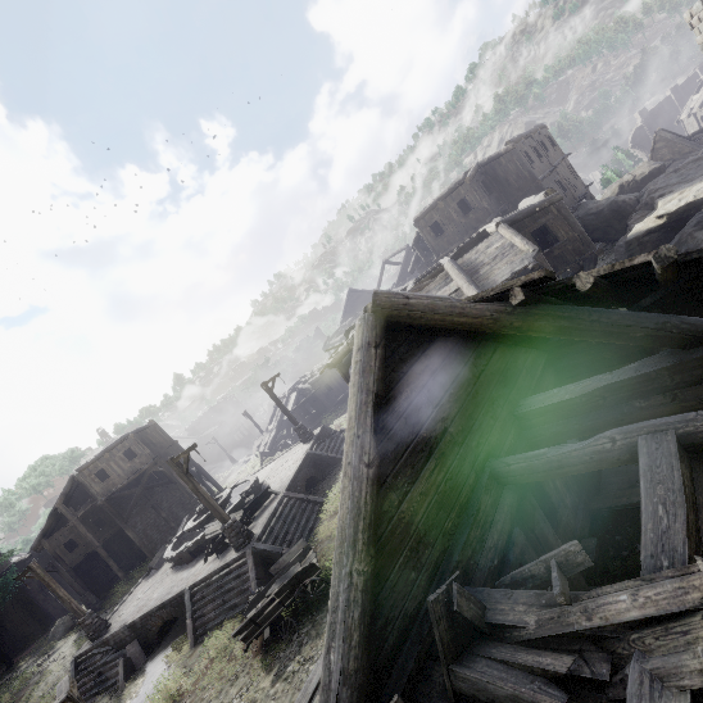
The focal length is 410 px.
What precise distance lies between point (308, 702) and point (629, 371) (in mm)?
6473

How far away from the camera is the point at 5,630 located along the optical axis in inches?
1513

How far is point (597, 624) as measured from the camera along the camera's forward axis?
3.14 metres

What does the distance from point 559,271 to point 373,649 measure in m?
16.1

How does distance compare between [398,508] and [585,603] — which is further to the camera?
[398,508]

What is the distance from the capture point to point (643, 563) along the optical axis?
3.44 m

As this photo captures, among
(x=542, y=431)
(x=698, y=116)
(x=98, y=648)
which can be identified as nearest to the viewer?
(x=542, y=431)

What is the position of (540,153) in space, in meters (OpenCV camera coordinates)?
(12.59, -13.08, 27.11)

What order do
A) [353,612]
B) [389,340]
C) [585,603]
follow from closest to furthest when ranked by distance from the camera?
[585,603] < [353,612] < [389,340]

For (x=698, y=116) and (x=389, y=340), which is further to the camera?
(x=698, y=116)

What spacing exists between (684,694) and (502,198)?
27.1 meters

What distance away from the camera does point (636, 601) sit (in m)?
3.00

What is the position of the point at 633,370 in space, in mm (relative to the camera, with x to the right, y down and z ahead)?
(4220, 280, 5904)

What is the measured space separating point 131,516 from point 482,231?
35.0 m

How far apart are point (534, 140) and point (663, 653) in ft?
103

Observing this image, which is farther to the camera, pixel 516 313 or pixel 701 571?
pixel 516 313

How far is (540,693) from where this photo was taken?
303cm

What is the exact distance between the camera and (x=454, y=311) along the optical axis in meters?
5.58

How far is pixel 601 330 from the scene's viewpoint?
17.7 feet

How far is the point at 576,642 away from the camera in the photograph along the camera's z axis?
10.9 feet

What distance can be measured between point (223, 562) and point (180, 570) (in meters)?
5.53

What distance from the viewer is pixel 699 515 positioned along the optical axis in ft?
12.6

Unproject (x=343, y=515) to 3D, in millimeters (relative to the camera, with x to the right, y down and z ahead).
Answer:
(-81, 1808, 4462)
